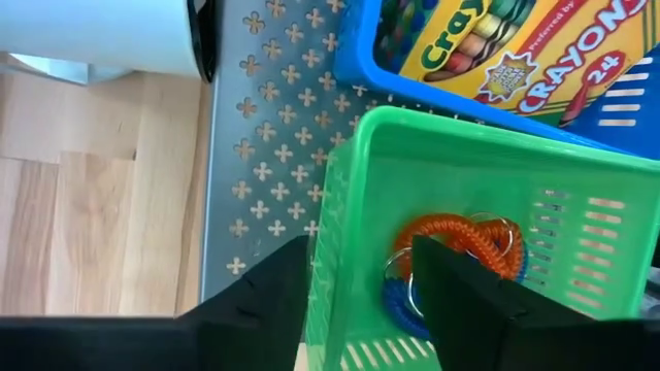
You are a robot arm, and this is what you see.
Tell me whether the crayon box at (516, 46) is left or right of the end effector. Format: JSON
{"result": "right"}
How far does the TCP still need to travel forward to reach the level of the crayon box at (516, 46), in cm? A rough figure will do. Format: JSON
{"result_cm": 4}
